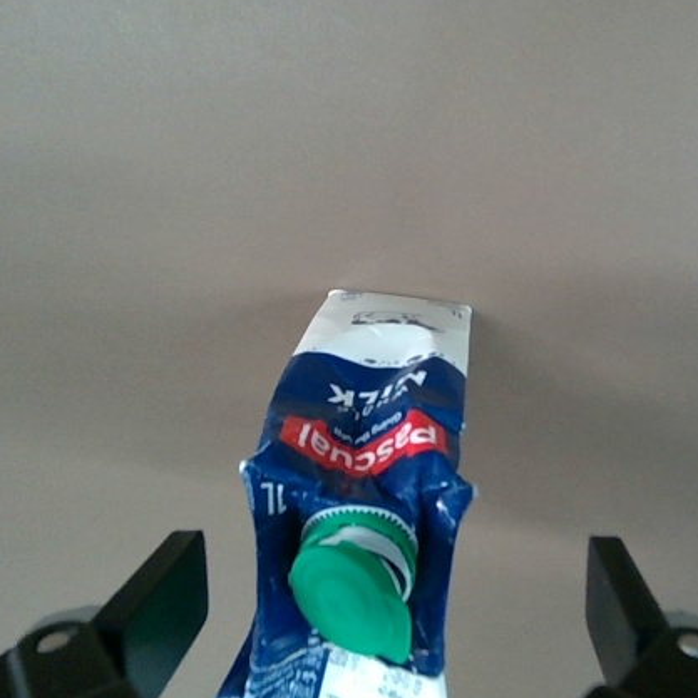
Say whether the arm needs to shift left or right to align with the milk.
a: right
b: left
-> b
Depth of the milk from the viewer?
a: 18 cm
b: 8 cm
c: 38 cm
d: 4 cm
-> a
